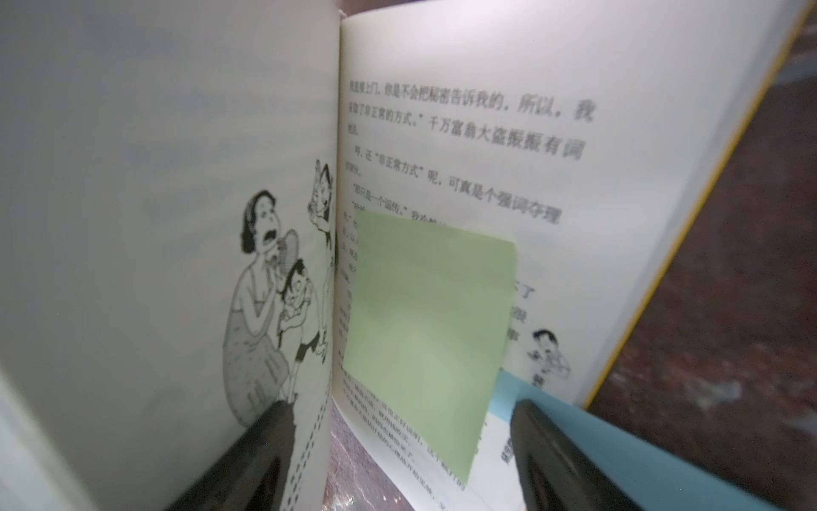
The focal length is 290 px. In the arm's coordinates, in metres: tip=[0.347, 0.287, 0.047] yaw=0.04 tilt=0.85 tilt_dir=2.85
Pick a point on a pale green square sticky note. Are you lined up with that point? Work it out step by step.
Pale green square sticky note: at (431, 327)
Where the gripper would land if lowered vertically: (448, 382)
Offset right in the picture ≈ -0.008 m
Offset up in the picture ≈ 0.019 m
Picture right, in the arm's axes = (cos(yaw), sin(yaw)) = (cos(0.04), sin(0.04)) = (0.999, 0.040)
Picture up, in the arm's axes = (-sin(yaw), cos(yaw)) = (-0.040, 0.999)
Move = offset right × picture right + offset up × picture up = -0.008 × (0.999, 0.040) + 0.019 × (-0.040, 0.999) = (-0.009, 0.019) m
Goal = tip + move = (0.347, 0.287) + (-0.009, 0.019) = (0.338, 0.306) m
Distance to move = √((-0.009)² + 0.019²) = 0.021 m
Lined up (within 0.02 m)? 0.021 ≥ 0.02, so no
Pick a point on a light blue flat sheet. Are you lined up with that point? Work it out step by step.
Light blue flat sheet: at (619, 443)
Where the gripper would land if lowered vertically: (448, 382)
Offset right in the picture ≈ 0.052 m
Offset up in the picture ≈ 0.005 m (as if seen from straight overhead; perspective puts the point's pixel below the landing spot)
Picture right, in the arm's axes = (cos(yaw), sin(yaw)) = (cos(0.04), sin(0.04)) = (0.999, 0.040)
Picture up, in the arm's axes = (-sin(yaw), cos(yaw)) = (-0.040, 0.999)
Move = offset right × picture right + offset up × picture up = 0.052 × (0.999, 0.040) + 0.005 × (-0.040, 0.999) = (0.052, 0.007) m
Goal = tip + move = (0.347, 0.287) + (0.052, 0.007) = (0.399, 0.294) m
Distance to move = √(0.052² + 0.007²) = 0.052 m
Lined up (within 0.02 m)? 0.052 ≥ 0.02, so no
